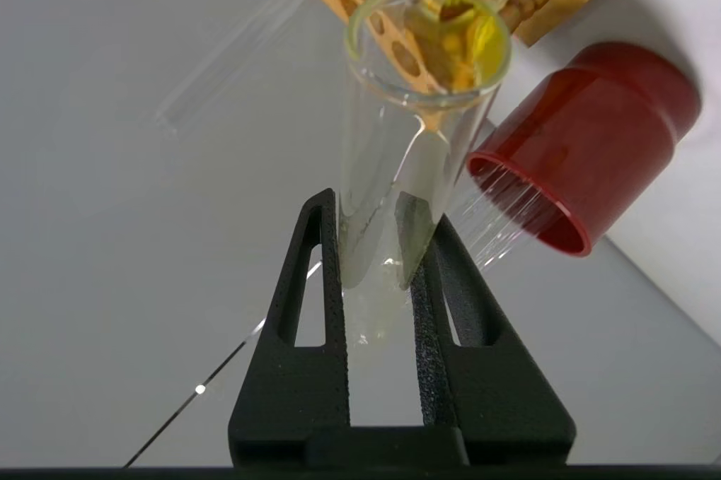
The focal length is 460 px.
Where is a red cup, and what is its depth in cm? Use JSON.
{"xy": [587, 138], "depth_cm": 21.3}
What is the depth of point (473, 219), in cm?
43.7
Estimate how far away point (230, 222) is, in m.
0.427
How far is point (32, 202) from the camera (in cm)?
42.2
